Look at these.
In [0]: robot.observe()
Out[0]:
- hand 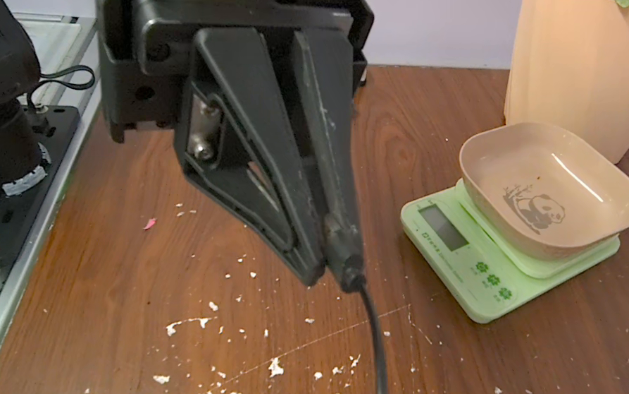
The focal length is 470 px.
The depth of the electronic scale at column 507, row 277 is 384 mm.
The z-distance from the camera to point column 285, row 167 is 157 mm.
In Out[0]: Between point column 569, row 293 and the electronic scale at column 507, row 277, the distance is 71 mm.
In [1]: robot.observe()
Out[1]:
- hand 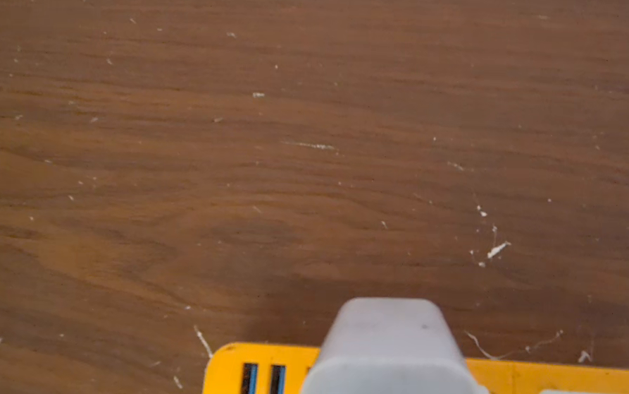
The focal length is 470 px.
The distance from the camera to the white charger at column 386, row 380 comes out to 69 mm.
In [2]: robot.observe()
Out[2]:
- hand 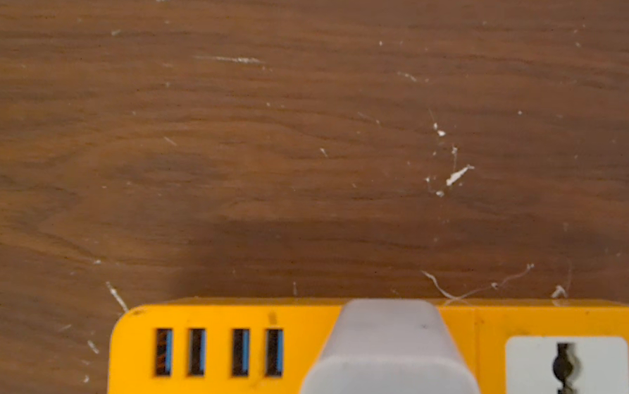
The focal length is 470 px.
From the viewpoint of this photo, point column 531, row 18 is 167 mm away.
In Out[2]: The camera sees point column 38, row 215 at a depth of 185 mm.
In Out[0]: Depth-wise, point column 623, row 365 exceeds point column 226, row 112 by 184 mm.
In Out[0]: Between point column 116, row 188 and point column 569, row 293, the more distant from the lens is point column 116, row 188.
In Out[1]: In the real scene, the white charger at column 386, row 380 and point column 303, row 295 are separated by 128 mm, point to point.
